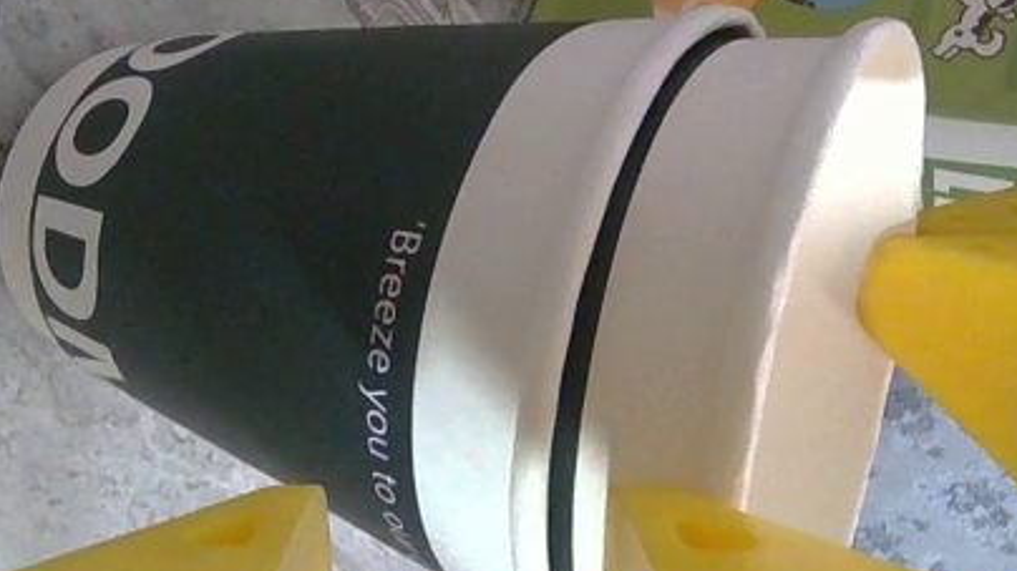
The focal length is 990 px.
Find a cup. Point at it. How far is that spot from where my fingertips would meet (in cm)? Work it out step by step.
Where the fingertips would meet: at (466, 538), depth: about 9.3 cm
Cup: at (466, 277), depth: about 9.9 cm
Ahead = object depth - fingertip depth = 9.9 - 9.3 = 0.6 cm
Right of the fingertips: about 0.0 cm
Down from the fingertips: about -2.4 cm
Straight-line distance = sqrt(ahead^2 + right^2 + down^2) = sqrt(0.6^2 + 0.0^2 + (-2.4)^2) = 2.5 cm
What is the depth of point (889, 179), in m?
0.14
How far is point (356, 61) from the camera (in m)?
0.13
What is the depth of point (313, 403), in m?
0.11
